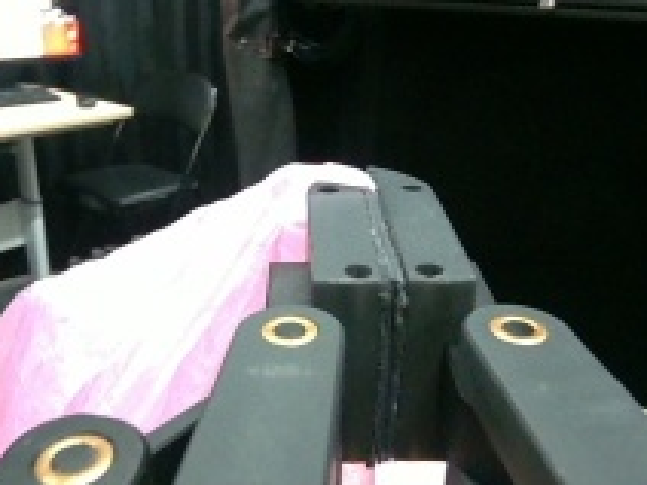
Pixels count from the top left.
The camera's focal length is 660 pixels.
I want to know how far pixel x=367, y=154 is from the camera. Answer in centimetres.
~161.5 centimetres
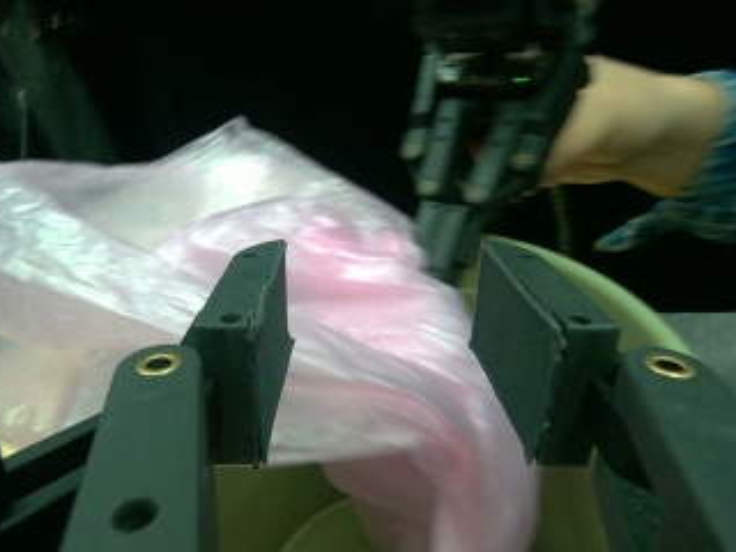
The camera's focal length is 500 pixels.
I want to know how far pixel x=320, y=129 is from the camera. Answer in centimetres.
~119.6 centimetres
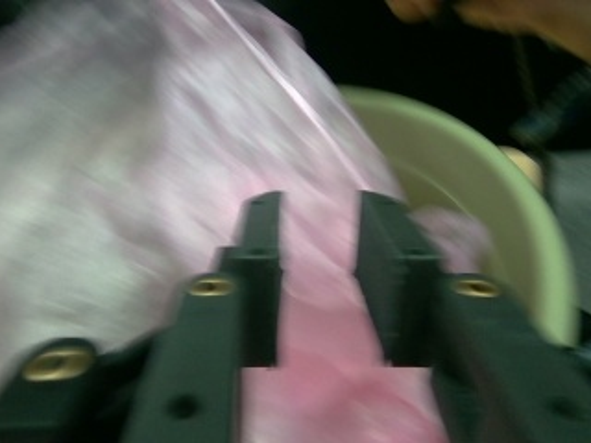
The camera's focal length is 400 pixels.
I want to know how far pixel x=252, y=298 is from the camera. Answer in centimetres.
~7.8 centimetres
